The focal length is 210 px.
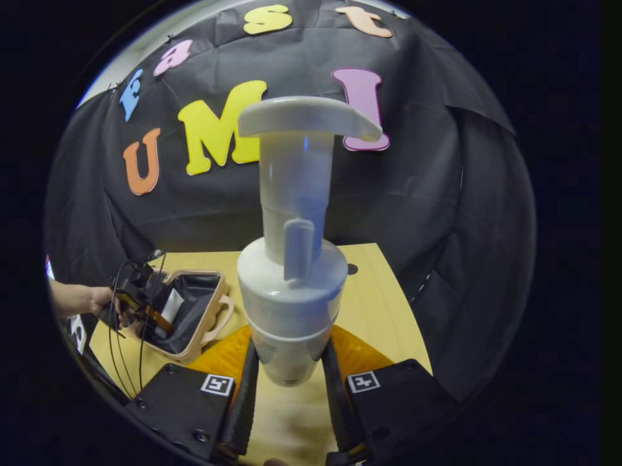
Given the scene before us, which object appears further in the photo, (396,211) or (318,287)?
(396,211)

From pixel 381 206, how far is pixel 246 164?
21.02 inches

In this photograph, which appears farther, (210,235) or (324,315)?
(210,235)

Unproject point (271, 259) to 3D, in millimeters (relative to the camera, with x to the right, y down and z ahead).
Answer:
(-15, 11, 80)

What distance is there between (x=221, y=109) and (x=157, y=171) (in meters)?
0.424

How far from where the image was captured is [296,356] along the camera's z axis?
0.090 metres

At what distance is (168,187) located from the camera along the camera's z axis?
2.482 ft

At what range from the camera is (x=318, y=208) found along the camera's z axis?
6.9cm

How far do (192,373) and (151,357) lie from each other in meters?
0.580

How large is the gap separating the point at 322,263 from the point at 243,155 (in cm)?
73.6

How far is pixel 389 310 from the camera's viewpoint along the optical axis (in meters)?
0.518

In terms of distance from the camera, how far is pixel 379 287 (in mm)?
610

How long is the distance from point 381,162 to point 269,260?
29.62 inches

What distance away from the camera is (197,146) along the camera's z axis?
26.56 inches

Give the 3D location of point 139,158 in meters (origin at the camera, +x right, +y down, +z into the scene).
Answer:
(-0.764, -0.423, 0.685)

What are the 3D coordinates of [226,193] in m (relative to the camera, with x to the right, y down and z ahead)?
(-0.322, -0.180, 0.769)

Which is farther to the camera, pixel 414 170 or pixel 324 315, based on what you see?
pixel 414 170

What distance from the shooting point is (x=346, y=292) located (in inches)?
23.75

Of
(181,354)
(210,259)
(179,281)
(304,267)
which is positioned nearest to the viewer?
(304,267)

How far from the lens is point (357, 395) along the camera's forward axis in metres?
0.057

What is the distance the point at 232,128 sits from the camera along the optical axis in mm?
638

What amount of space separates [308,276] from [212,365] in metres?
0.074

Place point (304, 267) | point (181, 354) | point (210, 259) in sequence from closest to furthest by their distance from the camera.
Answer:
1. point (304, 267)
2. point (181, 354)
3. point (210, 259)
